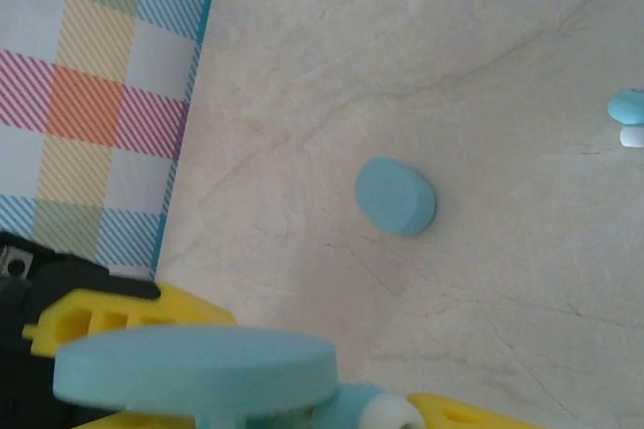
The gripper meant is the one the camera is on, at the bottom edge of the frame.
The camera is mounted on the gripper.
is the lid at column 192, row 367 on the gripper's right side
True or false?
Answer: false
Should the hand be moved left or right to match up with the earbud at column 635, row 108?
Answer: right
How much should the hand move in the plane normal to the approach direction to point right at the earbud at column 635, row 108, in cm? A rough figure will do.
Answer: right: 15 cm / up: 4 cm
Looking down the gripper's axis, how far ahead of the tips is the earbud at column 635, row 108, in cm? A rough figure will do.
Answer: 14 cm
